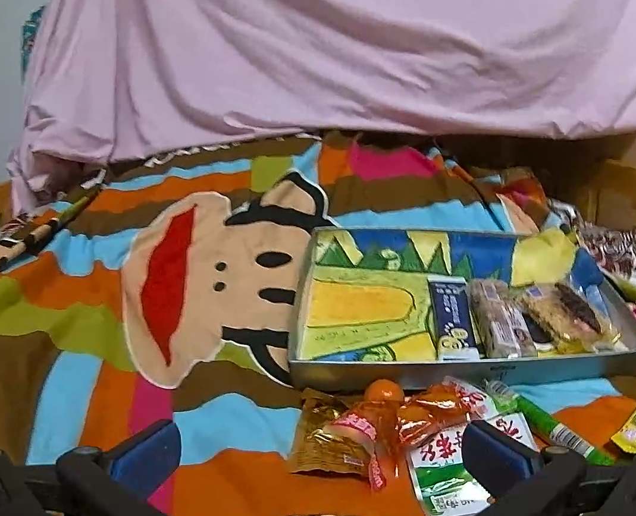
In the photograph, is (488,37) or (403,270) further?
(488,37)

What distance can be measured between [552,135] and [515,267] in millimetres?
300

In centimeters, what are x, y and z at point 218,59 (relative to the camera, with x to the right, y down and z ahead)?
(-18.7, -38.5, 76.9)

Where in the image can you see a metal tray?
(473, 368)

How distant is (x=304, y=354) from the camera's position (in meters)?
0.41

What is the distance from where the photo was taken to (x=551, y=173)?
33.00 inches

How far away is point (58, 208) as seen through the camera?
0.65m

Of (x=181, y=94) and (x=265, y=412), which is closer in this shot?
(x=265, y=412)

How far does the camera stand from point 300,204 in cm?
60.0

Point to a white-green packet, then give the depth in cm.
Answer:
(444, 484), 25.7 cm

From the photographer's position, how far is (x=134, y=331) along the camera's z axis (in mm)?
421

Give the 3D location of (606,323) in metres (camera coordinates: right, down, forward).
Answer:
(0.306, 0.059, 0.392)

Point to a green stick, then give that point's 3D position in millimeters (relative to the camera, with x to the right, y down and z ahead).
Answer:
[557, 430], at (175, 120, 269)

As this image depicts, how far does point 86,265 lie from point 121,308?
106mm

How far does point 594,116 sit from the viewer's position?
0.62m

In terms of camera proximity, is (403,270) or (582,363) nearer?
(582,363)

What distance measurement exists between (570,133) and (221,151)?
0.59 meters

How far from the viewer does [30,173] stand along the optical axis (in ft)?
2.25

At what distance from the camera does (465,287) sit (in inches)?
18.83

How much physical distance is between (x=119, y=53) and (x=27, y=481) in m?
0.96

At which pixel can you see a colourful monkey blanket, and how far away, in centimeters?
(140, 273), 49.1 centimeters

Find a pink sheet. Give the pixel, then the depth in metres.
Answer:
(378,24), 0.683 metres
